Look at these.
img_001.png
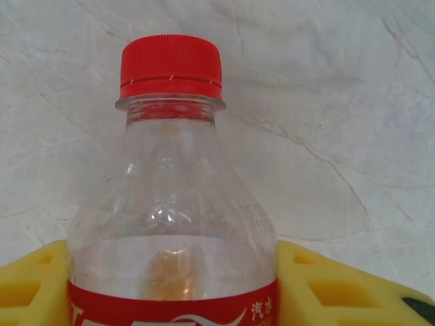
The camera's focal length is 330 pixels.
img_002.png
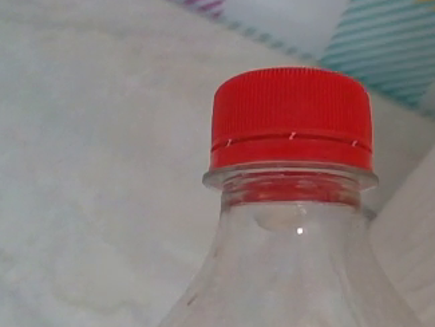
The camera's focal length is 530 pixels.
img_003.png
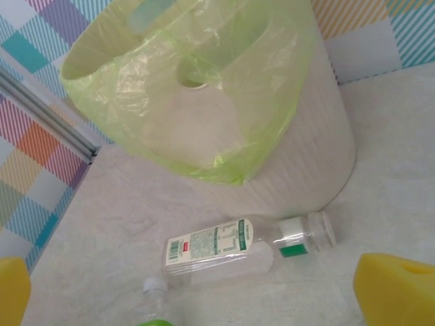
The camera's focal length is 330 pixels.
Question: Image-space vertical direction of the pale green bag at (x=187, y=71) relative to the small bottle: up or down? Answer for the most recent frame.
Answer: Up

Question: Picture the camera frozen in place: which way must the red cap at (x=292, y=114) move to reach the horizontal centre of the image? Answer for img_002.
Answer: Left

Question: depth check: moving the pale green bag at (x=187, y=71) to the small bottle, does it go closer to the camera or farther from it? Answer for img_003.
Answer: Farther

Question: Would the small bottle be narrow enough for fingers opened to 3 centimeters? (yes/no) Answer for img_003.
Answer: No

